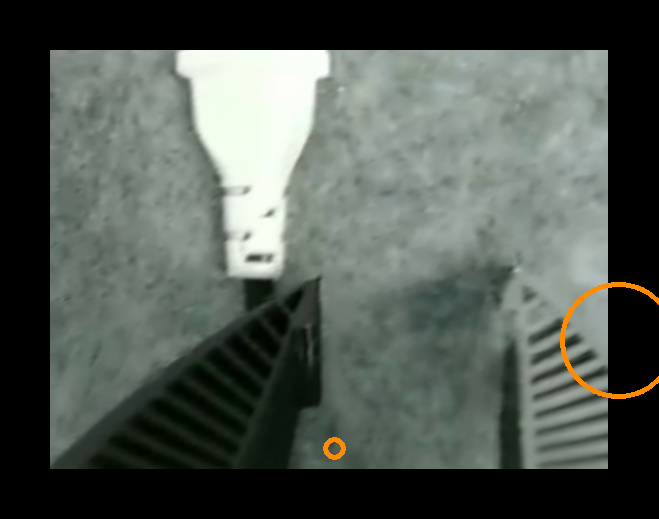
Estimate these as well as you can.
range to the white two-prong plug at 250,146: 119 mm
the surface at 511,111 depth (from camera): 106 mm
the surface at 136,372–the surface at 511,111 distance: 72 mm
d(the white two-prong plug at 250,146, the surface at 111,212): 27 mm
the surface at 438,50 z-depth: 109 mm
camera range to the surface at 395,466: 116 mm
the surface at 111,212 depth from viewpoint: 129 mm
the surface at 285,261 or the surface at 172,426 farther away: the surface at 285,261
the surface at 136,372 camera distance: 129 mm
